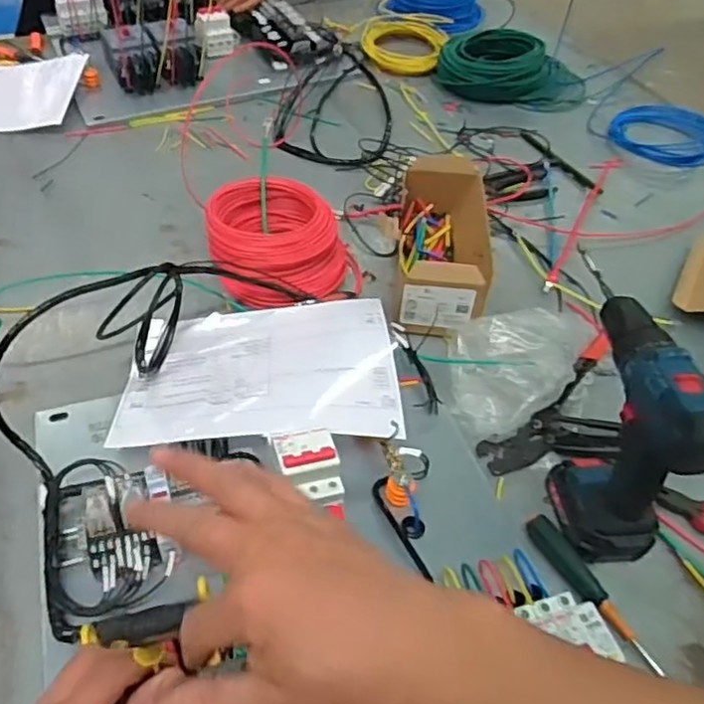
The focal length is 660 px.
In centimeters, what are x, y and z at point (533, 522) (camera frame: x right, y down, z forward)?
(16.8, 15.8, 65.7)

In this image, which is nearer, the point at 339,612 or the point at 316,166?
the point at 339,612

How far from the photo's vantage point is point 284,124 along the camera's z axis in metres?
1.070

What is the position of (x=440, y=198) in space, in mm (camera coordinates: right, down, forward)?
(119, -212, 910)

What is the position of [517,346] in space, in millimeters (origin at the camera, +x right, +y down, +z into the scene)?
(172, -8, 721)

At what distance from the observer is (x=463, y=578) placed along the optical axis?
602 millimetres

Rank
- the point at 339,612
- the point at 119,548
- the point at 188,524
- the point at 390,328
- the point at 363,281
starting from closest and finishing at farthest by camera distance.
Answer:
1. the point at 339,612
2. the point at 188,524
3. the point at 119,548
4. the point at 390,328
5. the point at 363,281

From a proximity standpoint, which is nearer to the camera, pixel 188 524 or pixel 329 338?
pixel 188 524

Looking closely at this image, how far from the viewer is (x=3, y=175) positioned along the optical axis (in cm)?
93.2

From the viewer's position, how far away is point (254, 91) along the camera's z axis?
1.138 m

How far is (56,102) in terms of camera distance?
3.419ft

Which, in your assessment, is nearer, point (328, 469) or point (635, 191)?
point (328, 469)

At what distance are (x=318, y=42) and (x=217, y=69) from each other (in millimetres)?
210

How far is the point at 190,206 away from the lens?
947 mm

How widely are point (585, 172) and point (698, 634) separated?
677 millimetres

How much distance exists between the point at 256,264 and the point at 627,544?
1.599 feet

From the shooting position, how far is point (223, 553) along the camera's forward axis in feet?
1.081

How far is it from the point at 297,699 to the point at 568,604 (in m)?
0.326

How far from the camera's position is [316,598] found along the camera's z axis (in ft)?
1.002

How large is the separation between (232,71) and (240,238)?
1.824 feet

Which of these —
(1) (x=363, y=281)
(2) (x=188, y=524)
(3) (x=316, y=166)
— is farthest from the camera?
(3) (x=316, y=166)

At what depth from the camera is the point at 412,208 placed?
0.907 m

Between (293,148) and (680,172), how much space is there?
0.614 meters
